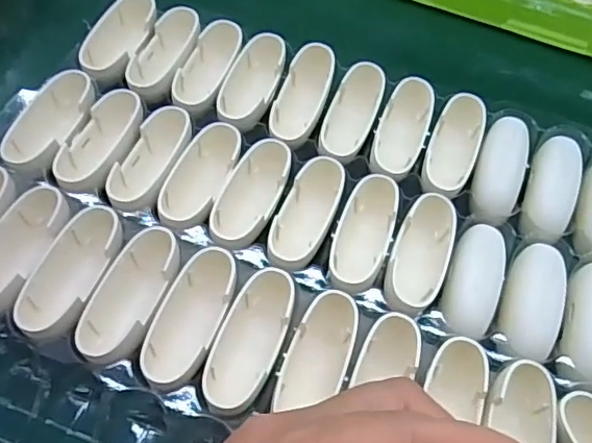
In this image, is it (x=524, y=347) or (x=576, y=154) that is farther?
(x=576, y=154)

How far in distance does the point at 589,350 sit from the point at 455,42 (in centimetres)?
25.6

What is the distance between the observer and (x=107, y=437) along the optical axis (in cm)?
26.3

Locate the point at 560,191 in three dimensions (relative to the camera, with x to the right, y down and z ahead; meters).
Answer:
(0.149, -0.017, 0.324)

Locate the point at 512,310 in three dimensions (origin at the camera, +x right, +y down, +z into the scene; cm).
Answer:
(10.8, 4.4, 28.8)

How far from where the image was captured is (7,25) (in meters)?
0.409

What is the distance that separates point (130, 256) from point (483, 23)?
0.994 ft

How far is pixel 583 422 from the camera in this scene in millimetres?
252

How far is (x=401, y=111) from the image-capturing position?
364 mm

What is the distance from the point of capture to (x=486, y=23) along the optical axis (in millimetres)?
423

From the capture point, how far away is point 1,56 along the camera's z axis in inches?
16.00

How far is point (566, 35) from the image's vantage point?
40.3cm

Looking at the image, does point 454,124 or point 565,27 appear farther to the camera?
point 565,27

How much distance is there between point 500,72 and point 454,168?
0.501ft

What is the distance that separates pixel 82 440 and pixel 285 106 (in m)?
0.209

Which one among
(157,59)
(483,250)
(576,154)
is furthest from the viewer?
(157,59)

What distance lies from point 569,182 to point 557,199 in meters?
0.015

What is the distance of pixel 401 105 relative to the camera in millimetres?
366

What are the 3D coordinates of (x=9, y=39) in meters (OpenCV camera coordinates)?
(-0.201, -0.128, 0.412)

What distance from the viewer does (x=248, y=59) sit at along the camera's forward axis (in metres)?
0.370

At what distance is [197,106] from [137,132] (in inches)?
1.50

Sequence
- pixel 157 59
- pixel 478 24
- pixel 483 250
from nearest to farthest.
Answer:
pixel 483 250, pixel 157 59, pixel 478 24

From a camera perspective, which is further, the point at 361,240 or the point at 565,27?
the point at 565,27
